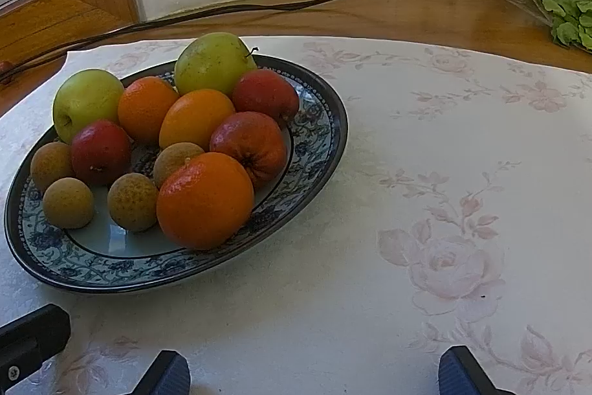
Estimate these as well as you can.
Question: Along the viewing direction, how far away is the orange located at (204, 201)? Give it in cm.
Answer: Around 12.5 cm.

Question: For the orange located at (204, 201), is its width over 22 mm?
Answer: Yes.

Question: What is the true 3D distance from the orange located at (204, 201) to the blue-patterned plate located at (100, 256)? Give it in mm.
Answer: Around 59 mm.

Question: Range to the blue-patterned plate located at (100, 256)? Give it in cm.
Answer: Around 14.7 cm.

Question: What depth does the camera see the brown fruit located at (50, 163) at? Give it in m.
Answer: Around 0.158 m.

